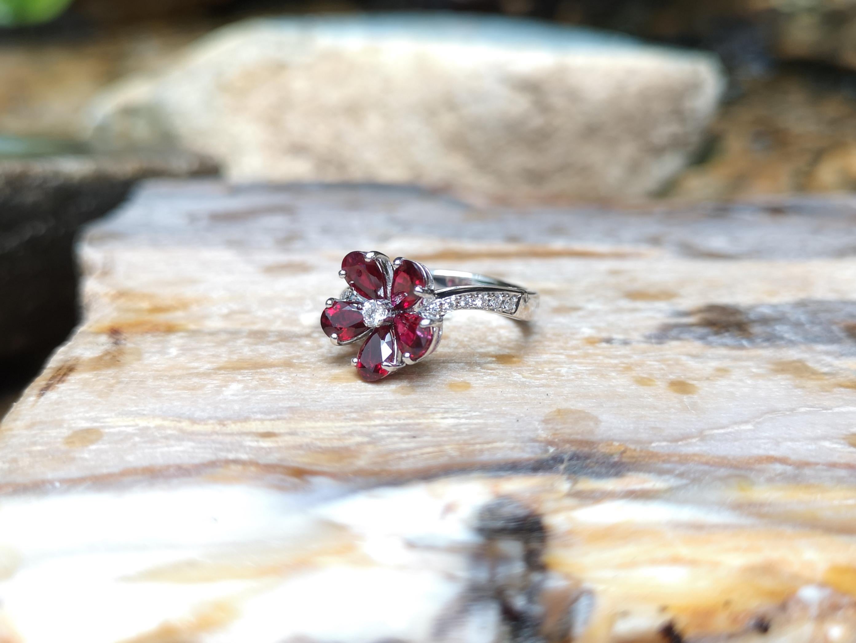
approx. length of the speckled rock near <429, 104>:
5.9 inches
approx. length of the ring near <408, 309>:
0.9 inches
